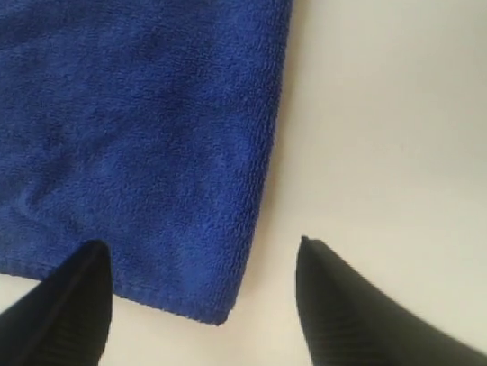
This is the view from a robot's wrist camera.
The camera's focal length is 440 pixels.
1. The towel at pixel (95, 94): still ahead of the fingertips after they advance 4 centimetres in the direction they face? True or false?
true
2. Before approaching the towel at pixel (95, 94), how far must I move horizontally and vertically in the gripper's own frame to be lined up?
left by 4.0 centimetres, then up by 3.4 centimetres
